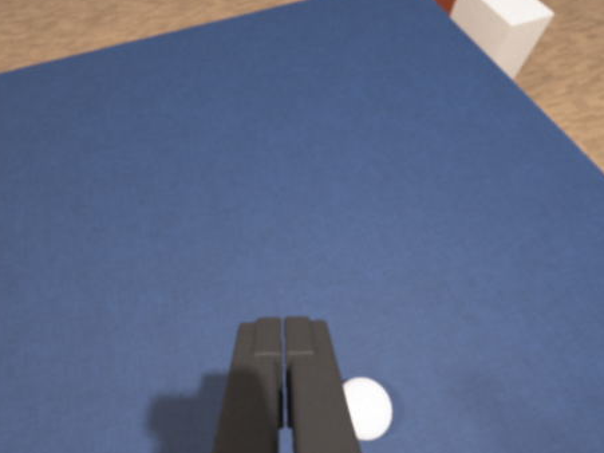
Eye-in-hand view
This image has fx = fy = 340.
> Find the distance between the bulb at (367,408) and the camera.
31.4 cm
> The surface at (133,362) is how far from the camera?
38.3 cm
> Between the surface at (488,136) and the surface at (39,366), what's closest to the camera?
the surface at (39,366)
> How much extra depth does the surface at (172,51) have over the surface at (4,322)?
24.6 cm
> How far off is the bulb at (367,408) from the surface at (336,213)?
24.4 cm
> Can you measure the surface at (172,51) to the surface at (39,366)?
57.2 cm
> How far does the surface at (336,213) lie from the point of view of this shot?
47.4 cm
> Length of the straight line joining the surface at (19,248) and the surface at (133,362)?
24.3 cm
